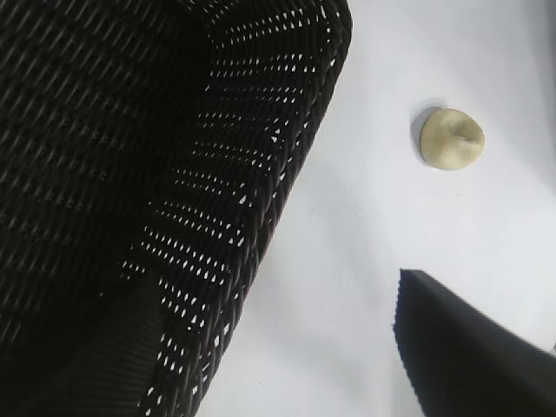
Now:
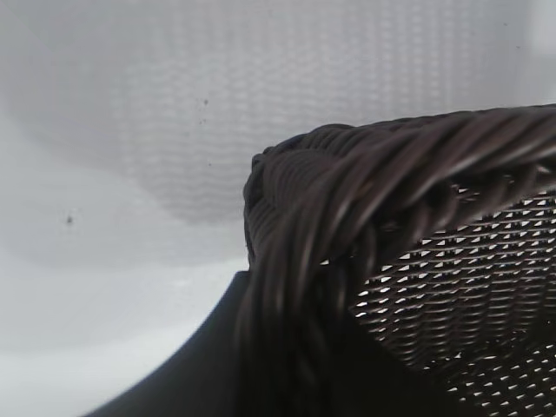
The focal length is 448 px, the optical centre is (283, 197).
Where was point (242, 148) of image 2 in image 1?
out of view
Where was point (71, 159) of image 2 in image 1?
out of view
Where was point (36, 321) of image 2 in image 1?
out of view
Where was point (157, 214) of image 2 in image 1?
out of view
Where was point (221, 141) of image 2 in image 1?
out of view
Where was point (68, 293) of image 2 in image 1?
out of view
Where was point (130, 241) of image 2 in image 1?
out of view
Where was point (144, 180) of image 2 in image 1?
out of view
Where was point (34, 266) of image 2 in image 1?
out of view
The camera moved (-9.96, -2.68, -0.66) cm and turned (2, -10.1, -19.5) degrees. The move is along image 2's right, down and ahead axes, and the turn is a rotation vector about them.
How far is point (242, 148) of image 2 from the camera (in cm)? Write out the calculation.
In image 1: out of view, so can't triangulate
Estimated depth ≈ 25.7 cm
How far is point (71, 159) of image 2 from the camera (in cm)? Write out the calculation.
In image 1: out of view, so can't triangulate
Estimated depth ≈ 22.7 cm
